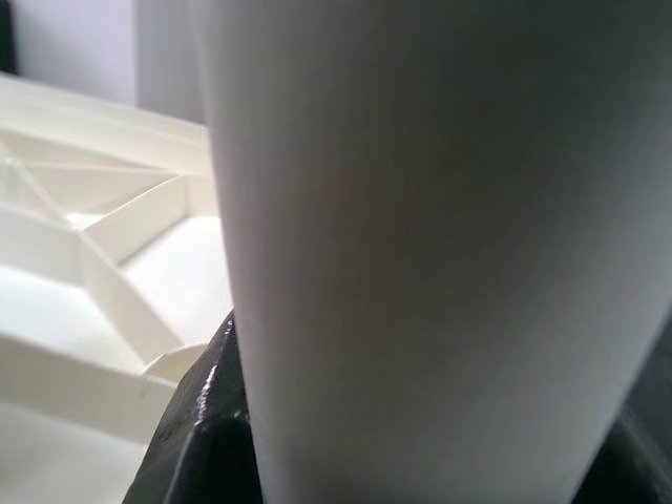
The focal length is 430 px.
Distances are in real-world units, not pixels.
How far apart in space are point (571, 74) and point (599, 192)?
0.013 metres

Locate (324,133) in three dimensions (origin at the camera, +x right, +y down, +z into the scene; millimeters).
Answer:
(-1, -12, 44)

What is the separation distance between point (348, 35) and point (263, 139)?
0.014 m

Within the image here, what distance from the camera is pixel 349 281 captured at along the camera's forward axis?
0.049 meters

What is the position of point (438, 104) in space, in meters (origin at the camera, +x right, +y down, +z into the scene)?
(0.010, -0.014, 0.041)

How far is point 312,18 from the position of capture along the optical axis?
0.040m

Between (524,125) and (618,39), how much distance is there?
11 millimetres

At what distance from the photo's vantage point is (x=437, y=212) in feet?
0.146

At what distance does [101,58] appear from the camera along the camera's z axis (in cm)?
75.7

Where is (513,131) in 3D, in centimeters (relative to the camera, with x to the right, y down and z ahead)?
(1.7, -1.1, 4.1)

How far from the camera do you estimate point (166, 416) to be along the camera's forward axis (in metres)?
0.061

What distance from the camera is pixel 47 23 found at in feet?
2.466

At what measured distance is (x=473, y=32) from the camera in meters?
0.039

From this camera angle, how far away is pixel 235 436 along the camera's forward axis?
5.8cm

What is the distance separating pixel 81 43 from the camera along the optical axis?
0.755 metres
